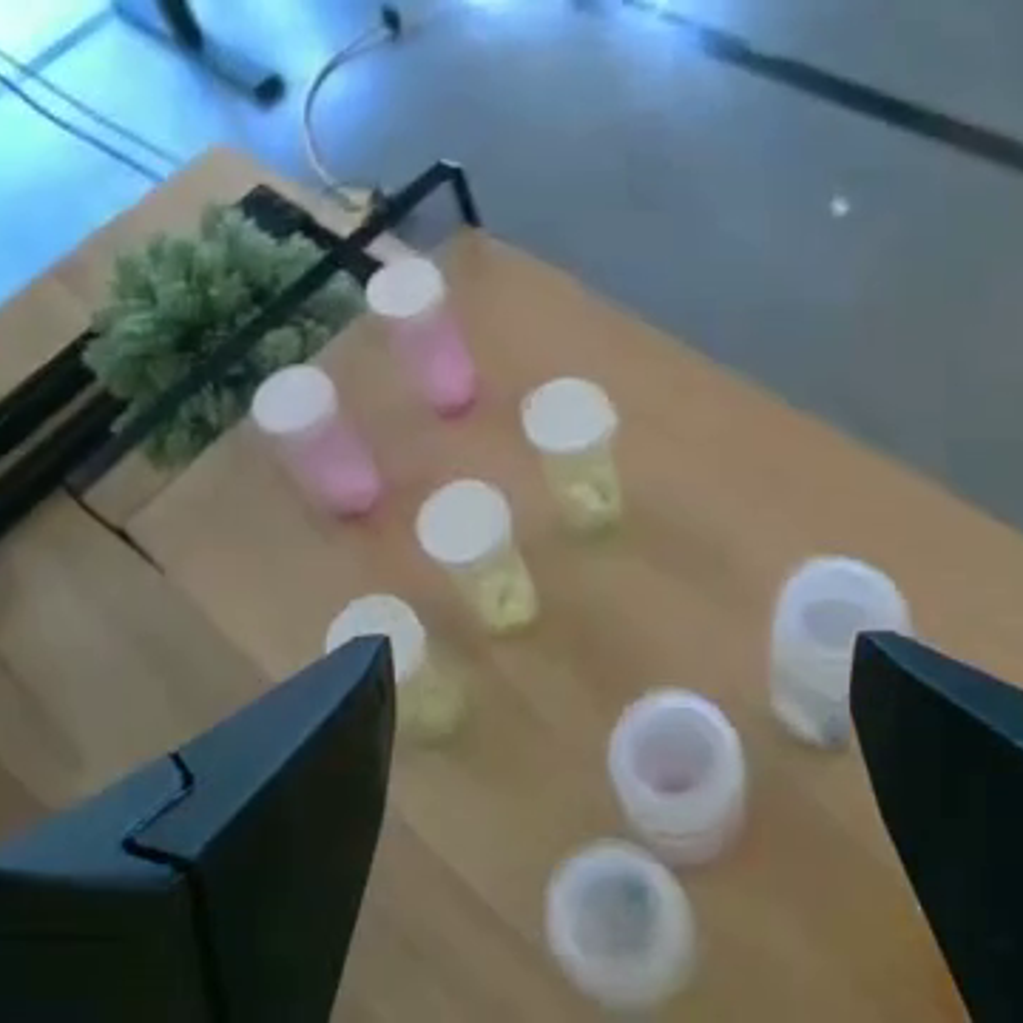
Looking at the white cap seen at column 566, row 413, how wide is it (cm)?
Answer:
~2.6 centimetres
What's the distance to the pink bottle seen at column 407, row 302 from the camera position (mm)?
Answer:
~310 millimetres
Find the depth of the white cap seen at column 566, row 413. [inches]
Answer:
~10.8 inches
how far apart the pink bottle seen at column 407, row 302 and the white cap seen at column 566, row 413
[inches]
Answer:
~3.0 inches
